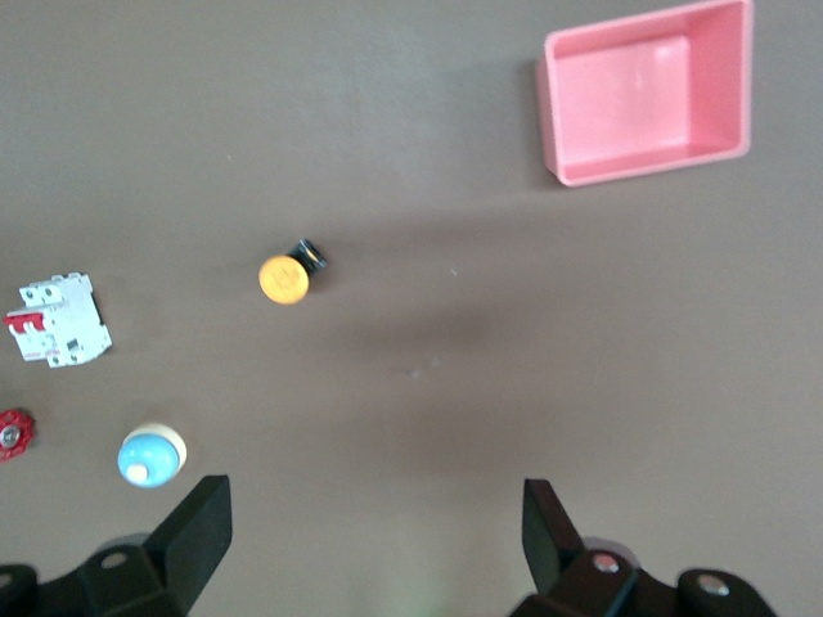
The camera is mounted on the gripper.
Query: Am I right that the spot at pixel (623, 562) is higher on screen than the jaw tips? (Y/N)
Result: N.
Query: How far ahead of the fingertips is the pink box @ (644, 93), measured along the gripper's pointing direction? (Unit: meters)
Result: I'd say 0.294 m.
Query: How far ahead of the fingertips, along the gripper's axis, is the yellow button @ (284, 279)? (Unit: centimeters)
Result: 24.7 cm or so.
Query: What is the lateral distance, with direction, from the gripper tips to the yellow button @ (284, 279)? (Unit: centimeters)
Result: From here, 9.2 cm to the left.
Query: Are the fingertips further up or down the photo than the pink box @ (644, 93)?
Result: In the photo, the fingertips appear further down.
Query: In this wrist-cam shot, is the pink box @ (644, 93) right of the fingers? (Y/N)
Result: Y
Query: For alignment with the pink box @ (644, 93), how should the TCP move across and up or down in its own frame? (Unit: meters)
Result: It's 0.215 m to the right and 0.218 m up in the gripper's frame.
